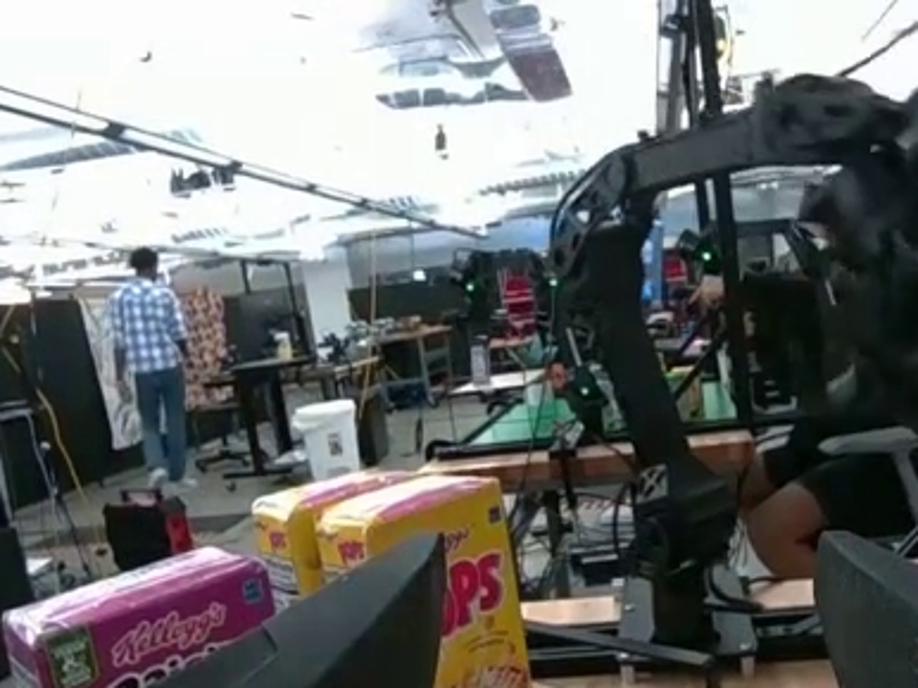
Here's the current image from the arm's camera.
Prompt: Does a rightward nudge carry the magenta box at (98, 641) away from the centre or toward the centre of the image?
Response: toward the centre

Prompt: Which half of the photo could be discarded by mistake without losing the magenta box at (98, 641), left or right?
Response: right

